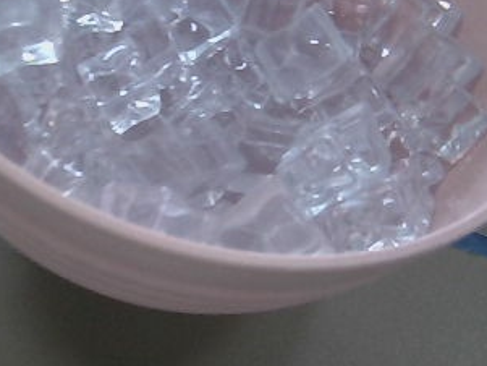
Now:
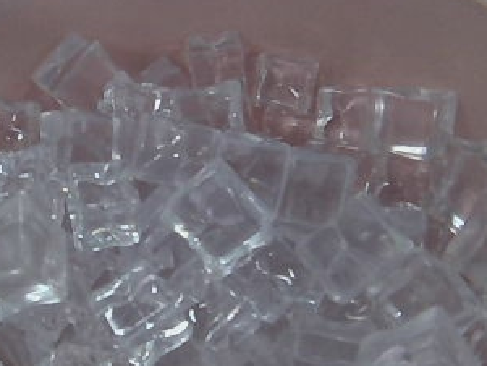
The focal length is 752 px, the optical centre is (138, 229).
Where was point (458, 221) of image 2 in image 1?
[386, 51]
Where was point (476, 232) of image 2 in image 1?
[400, 57]
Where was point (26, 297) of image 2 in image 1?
[23, 56]
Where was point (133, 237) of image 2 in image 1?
[115, 25]
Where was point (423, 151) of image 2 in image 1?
out of view
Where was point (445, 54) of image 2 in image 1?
out of view
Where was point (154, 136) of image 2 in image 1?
out of view
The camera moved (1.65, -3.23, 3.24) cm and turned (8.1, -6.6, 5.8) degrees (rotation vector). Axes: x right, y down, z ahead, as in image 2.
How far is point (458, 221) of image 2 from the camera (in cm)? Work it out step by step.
In image 1: (386, 51)
Lens distortion: small
Corrected for the turn = (386, 51) rotated by (-8.1, 6.6, -5.8) degrees = (464, 126)
Disparity in y = 126 − 221 = -95 px
Pixels from centre = 126 − 229 = -103 px
Depth = (focal length × move down − pixels from centre × move ahead) / disparity = (752 × (-3.23) − (-103) × 3.24) / (-95) = (-2428.96 − (-333.72)) / (-95) = -2095.24 / (-95) = 22.1 cm
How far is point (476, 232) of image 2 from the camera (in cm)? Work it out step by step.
In image 1: (400, 57)
Lens distortion: small
Corrected for the turn = (400, 57) rotated by (-8.1, 6.6, -5.8) degrees = (479, 130)
Disparity in y = 130 − 232 = -102 px
Pixels from centre = 130 − 229 = -99 px
Depth = (focal length × move down − pixels from centre × move ahead) / disparity = (752 × (-3.23) − (-99) × 3.24) / (-102) = (-2428.96 − (-320.76)) / (-102) = -2108.2 / (-102) = 20.7 cm
